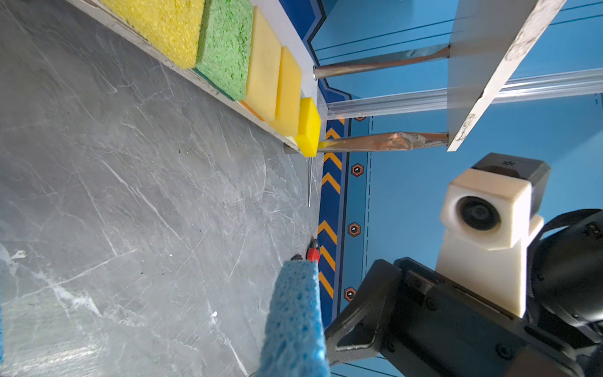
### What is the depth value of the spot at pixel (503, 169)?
It's roughly 0.134 metres from the lens.

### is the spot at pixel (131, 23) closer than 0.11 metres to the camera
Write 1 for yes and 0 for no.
0

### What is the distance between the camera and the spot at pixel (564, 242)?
It's roughly 0.176 metres from the lens.

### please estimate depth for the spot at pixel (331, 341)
It's 0.145 metres away.

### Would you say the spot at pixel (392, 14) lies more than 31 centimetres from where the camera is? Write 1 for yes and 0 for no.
1

